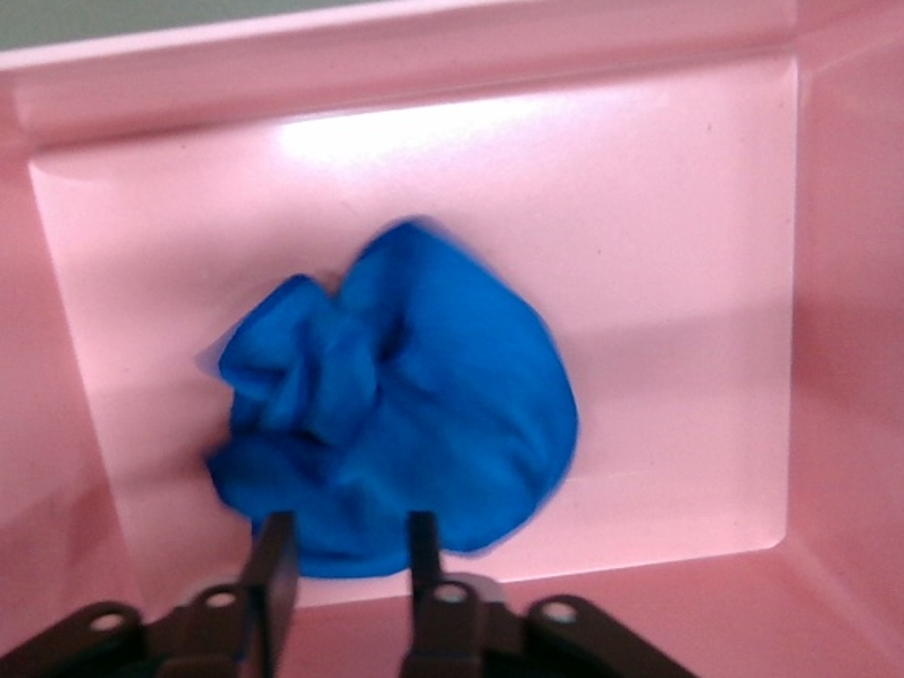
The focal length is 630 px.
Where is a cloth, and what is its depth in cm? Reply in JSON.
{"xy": [410, 389], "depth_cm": 23.8}
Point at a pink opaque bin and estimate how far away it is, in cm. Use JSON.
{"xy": [665, 146], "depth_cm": 24.2}
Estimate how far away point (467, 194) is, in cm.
24.6
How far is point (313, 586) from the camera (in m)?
0.290
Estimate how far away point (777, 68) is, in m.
0.234
